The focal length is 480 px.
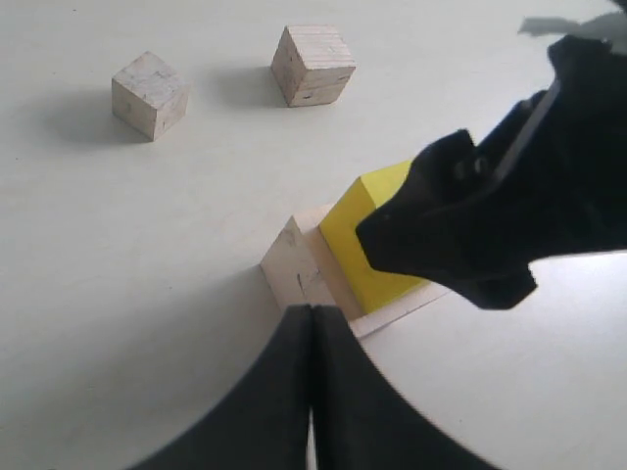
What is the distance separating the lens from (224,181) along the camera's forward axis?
37.5 cm

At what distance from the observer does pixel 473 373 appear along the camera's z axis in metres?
0.372

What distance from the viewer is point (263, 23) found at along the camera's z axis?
1.551 feet

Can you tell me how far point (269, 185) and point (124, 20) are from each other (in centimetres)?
19.2

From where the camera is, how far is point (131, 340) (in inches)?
11.81

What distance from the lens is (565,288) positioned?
447 millimetres

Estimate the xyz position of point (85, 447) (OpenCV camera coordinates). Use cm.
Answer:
(-12.4, 12.9, 26.7)

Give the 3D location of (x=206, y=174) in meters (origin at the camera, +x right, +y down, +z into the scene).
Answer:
(-0.082, -0.030, 0.373)

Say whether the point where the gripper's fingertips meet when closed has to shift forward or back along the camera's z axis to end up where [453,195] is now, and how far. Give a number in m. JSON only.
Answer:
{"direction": "forward", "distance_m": 0.063}

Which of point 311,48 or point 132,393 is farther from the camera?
point 311,48

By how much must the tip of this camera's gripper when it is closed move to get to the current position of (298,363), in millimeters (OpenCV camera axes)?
(-4, -5, -32)

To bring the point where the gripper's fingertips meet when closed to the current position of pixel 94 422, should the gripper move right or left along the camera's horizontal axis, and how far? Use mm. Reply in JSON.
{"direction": "left", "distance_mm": 124}

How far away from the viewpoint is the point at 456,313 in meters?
0.392

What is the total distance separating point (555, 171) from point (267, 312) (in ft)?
0.768

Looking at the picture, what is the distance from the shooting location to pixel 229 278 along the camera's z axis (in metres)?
0.340

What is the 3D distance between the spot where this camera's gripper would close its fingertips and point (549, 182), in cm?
8.6

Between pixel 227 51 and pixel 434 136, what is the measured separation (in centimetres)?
21.5

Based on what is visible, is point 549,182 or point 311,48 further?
point 311,48

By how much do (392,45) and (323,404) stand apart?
0.497 m

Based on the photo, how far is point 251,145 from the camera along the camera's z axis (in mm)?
400

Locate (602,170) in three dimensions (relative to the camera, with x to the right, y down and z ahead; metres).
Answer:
(0.080, -0.012, 0.134)

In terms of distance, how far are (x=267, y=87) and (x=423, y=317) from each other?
240mm

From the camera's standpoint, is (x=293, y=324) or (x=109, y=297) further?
(x=109, y=297)

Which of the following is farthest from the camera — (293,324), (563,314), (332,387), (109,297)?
(563,314)

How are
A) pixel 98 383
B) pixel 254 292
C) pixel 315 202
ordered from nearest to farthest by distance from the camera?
1. pixel 98 383
2. pixel 254 292
3. pixel 315 202

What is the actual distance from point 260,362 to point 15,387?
0.248 metres

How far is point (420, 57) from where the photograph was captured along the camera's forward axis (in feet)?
1.750
